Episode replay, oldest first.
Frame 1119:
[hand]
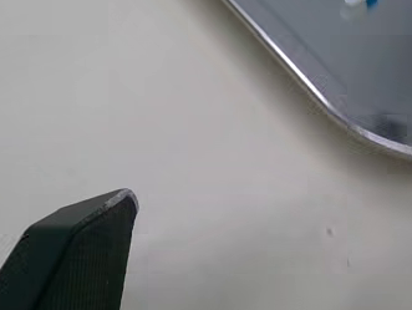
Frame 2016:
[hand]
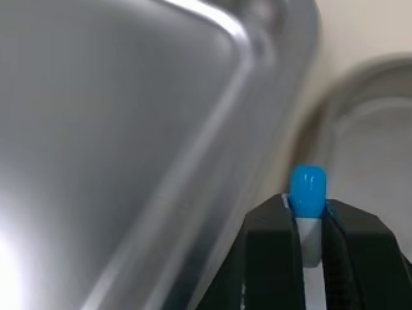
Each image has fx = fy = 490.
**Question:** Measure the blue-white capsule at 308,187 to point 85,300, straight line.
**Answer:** 0.080m.

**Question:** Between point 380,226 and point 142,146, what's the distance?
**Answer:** 0.107m.

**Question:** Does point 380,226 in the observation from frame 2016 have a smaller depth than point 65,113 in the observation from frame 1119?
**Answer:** Yes.

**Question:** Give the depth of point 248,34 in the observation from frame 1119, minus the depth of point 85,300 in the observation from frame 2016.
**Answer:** 0.063m.

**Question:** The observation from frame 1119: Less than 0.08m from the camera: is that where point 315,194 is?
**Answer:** No.

